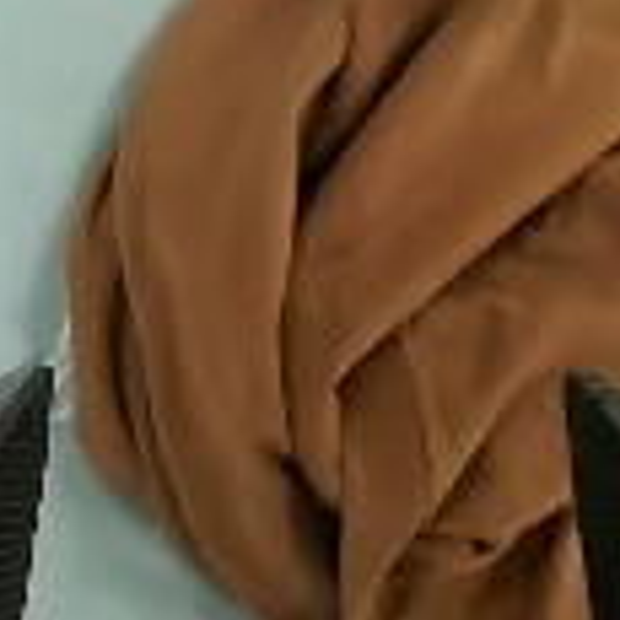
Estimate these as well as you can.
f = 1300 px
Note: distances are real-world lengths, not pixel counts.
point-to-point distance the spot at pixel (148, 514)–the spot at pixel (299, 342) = 7.0 cm.
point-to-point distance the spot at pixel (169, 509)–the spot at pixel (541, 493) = 10.2 cm.
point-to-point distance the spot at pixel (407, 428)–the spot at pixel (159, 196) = 9.0 cm.
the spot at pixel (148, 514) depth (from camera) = 37.0 cm.
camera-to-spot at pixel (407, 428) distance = 34.7 cm.
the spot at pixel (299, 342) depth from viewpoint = 34.4 cm.
